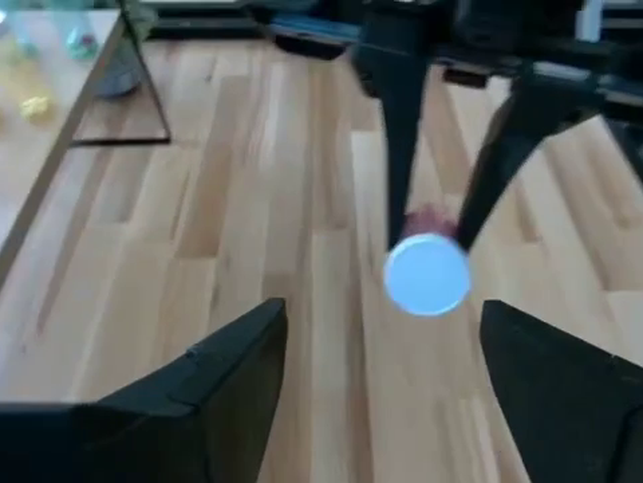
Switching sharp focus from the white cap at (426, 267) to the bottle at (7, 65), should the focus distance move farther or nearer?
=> farther
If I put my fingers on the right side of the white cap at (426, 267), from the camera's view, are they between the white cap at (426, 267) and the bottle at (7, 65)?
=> no
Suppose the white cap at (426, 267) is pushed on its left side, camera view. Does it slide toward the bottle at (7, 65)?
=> no
